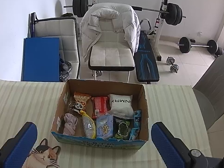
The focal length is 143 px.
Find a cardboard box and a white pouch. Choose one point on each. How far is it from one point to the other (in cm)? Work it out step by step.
Cardboard box: pixel (100, 140), depth ≈ 42.1 cm
White pouch: pixel (121, 104), depth ≈ 54.7 cm
Gap across the image ≈ 12.9 cm
Depth gap = 54.7 − 42.1 = 12.6 cm
Straight-line distance = √(gap across the image² + depth gap²) = √(12.9² + 12.6²) = 18.0 cm
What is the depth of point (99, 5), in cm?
122.8
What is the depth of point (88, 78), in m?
1.629
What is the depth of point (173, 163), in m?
0.069
